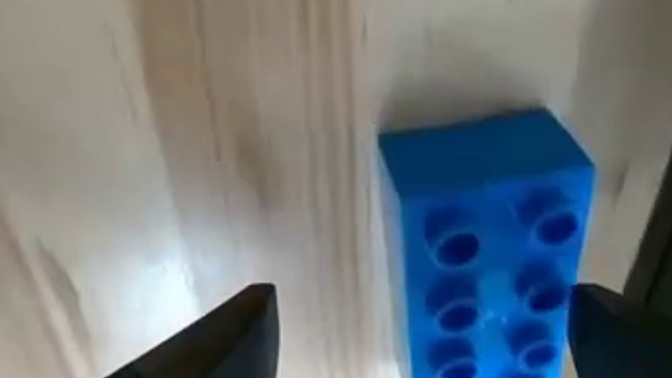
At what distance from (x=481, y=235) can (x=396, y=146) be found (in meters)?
0.02

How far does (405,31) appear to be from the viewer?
99mm

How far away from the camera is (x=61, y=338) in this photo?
0.13 metres

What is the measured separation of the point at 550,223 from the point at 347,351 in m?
0.06

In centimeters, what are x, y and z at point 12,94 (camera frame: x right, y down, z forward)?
(-4.7, -1.4, 9.5)

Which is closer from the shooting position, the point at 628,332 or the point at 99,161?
the point at 628,332

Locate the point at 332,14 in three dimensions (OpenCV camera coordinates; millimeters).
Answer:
(0, -26, 95)

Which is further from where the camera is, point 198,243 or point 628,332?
point 198,243

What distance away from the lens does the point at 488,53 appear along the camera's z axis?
10.3cm

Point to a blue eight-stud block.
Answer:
(487,266)

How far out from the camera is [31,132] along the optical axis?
0.10m

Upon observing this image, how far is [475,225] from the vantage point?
3.86 inches

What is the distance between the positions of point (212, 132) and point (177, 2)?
2.2 cm

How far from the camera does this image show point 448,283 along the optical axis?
10.6 centimetres

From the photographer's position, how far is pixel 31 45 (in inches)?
3.60

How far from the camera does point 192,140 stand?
10.5 cm
